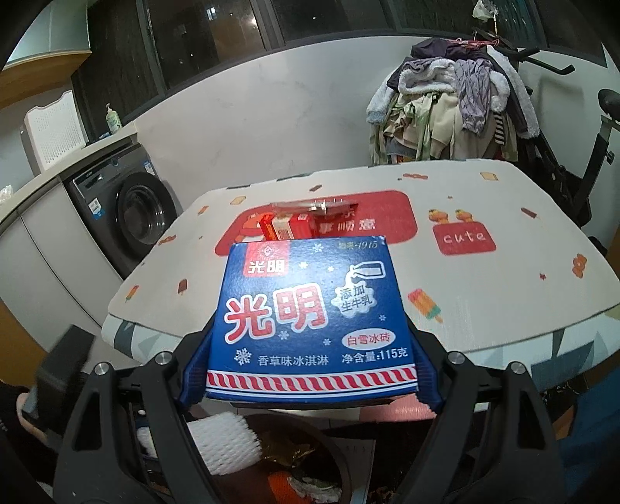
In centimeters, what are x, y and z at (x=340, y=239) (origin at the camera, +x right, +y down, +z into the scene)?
(1.5, -0.5, 11.7)

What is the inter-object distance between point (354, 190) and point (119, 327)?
22.83 inches

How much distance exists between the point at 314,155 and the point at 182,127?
2.534ft

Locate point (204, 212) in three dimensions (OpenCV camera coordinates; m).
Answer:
(-0.304, -0.102, 0.631)

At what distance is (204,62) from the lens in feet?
3.272

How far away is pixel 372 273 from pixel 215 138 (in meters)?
1.322

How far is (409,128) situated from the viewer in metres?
0.762

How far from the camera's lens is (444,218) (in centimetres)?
35.3

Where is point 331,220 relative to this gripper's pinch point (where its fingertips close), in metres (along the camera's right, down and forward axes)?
(0.039, -0.088, 0.305)

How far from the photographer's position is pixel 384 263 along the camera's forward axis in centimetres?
10.8

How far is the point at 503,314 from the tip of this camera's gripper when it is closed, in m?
0.229

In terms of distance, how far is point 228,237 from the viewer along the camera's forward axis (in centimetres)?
48.0

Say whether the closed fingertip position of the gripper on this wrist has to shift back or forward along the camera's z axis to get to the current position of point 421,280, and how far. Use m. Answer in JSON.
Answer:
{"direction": "forward", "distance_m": 0.143}

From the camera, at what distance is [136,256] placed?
3.003 feet

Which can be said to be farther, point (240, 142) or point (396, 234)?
point (240, 142)

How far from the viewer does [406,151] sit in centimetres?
83.4

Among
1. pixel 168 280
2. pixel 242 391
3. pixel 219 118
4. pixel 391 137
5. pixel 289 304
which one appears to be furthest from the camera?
pixel 219 118

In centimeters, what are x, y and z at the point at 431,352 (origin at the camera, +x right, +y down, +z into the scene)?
(4.4, 3.8, 7.3)

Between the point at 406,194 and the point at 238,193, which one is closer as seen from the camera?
the point at 406,194

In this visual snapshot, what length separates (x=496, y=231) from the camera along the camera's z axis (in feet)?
0.960

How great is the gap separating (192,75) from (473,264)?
5.290 feet

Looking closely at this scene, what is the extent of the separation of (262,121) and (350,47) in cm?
62.1

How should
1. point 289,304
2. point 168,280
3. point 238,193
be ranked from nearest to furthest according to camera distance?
point 289,304 → point 168,280 → point 238,193

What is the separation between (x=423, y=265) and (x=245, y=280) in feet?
0.843

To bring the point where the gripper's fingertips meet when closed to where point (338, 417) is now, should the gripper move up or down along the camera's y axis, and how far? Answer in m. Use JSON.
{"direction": "down", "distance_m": 0.125}

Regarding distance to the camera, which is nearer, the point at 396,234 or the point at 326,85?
the point at 396,234

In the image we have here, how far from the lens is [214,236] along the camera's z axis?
0.504 meters
